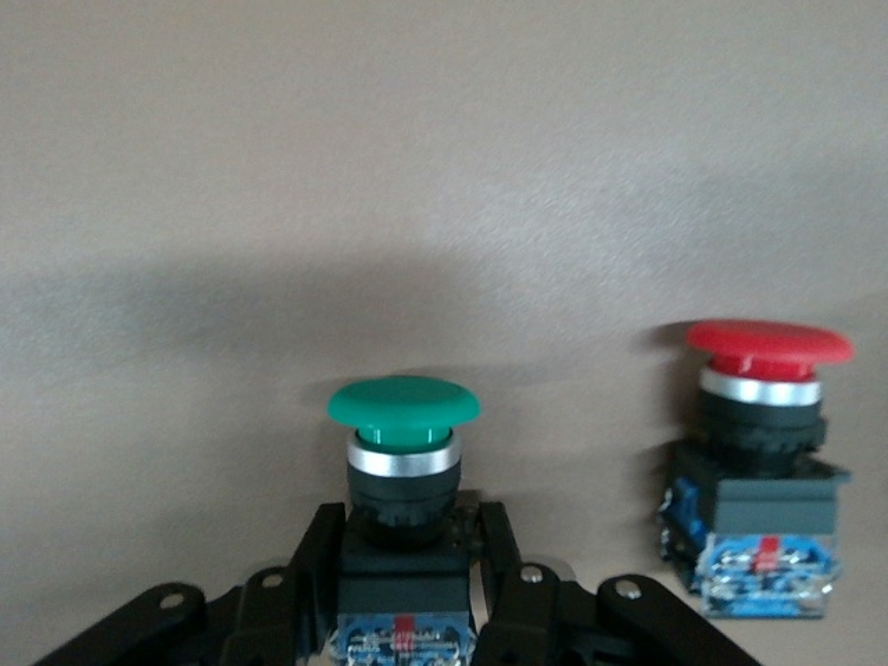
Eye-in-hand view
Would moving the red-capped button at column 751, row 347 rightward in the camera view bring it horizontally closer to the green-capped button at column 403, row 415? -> no
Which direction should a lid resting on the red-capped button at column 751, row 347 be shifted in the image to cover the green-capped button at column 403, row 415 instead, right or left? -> left
